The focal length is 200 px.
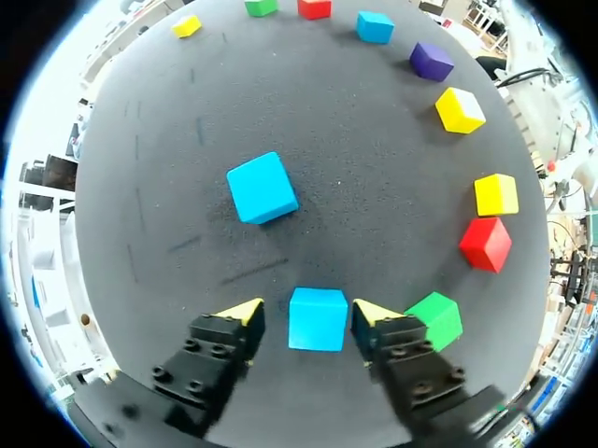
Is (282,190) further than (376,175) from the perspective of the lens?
No

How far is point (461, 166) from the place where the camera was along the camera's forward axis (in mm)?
122

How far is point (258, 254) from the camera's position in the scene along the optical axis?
12.8 centimetres

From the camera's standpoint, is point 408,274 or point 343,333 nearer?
point 343,333

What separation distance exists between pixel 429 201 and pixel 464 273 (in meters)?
0.069

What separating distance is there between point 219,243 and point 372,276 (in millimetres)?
108

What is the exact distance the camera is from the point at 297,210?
12.7 cm

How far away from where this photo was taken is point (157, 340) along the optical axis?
13.0 centimetres

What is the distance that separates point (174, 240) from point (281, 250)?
9.0 cm

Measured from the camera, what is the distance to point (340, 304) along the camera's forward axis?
0.318ft

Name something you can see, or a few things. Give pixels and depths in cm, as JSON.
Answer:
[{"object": "table", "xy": [374, 187], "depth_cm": 12.5}]

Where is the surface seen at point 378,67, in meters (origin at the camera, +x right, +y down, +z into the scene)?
(0.066, -0.148, 0.127)

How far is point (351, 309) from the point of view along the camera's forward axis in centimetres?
12.4

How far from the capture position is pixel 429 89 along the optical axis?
12.4 cm

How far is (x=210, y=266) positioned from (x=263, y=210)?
0.068 metres

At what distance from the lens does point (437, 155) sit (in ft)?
0.404

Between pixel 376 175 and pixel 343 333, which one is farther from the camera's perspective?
pixel 376 175

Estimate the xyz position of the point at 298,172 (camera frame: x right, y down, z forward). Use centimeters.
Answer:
(-0.6, -3.8, 12.8)
